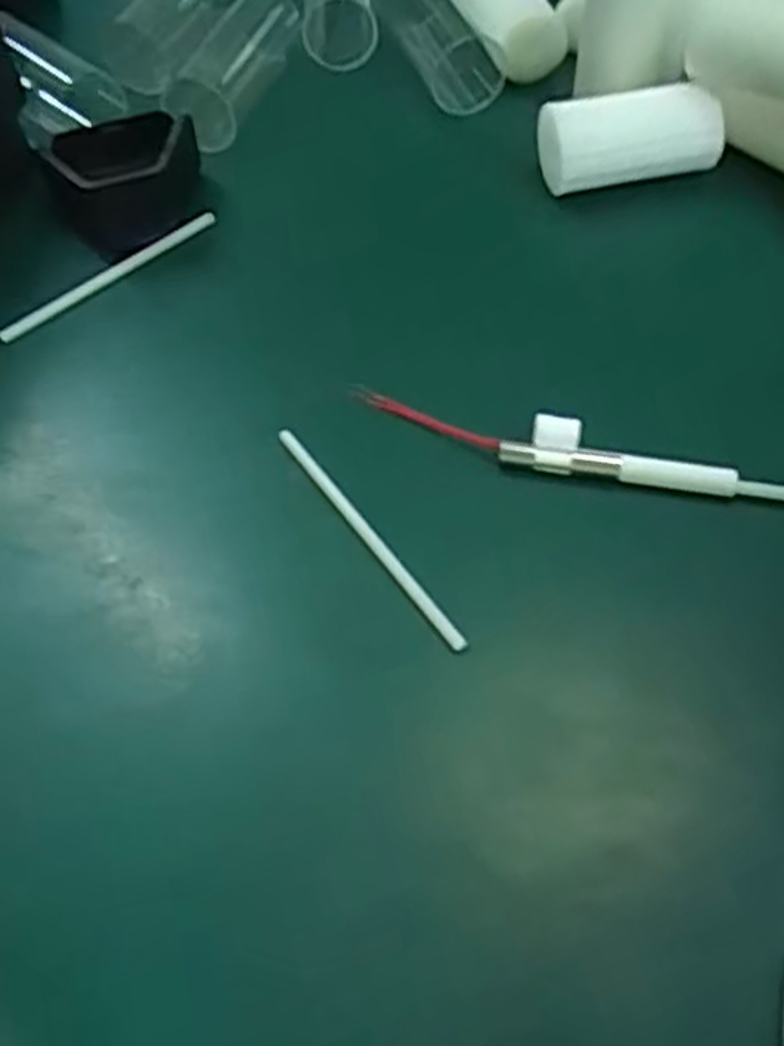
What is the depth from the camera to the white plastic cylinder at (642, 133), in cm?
23.2
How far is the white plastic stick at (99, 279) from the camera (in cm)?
22.9
